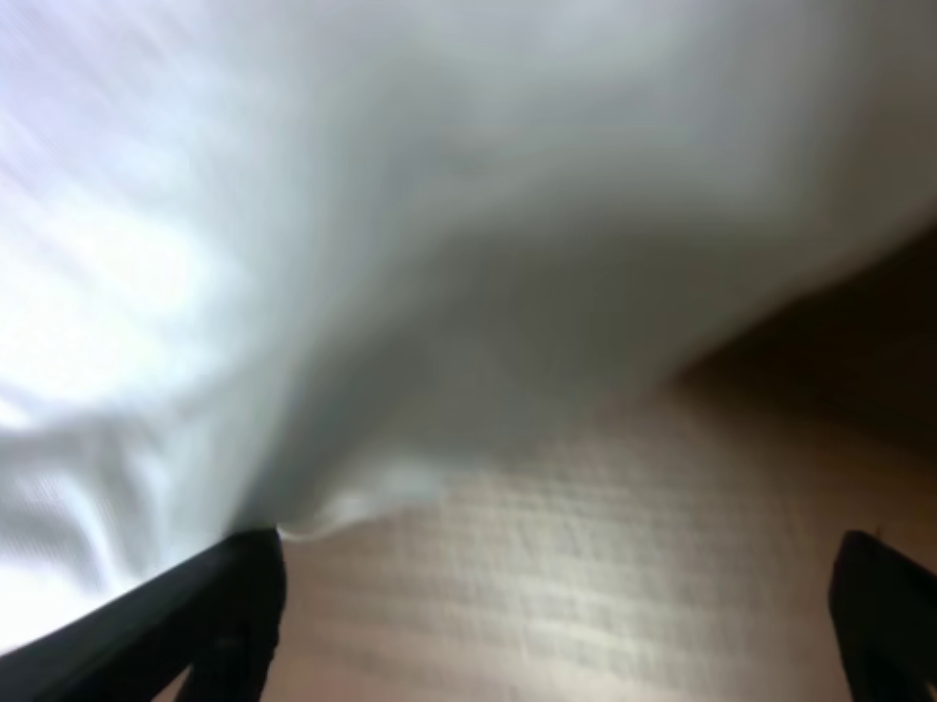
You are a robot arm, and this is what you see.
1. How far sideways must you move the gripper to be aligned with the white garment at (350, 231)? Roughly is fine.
4 cm left
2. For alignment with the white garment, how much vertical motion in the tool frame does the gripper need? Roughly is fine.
4 cm up
